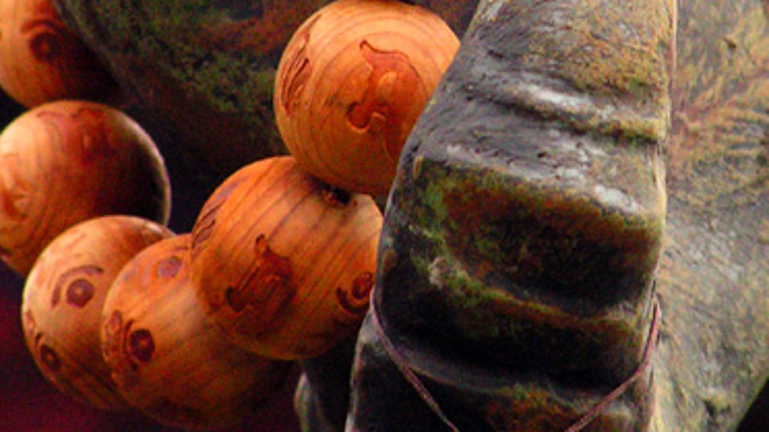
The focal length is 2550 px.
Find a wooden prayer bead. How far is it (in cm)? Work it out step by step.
Pixel: (358, 87)
Opposite edges: (315, 174), (402, 3)
Size in pixels = √((402 - 315)² + (174 - 3)²) = 192 px
Physical size ≈ 1.9 cm
Depth = focal length × physical size / size in pixels = 2550 × 1.9 / 192 = 25.2 cm
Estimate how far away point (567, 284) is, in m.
0.23
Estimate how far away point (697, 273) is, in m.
0.27
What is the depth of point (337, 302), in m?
0.26
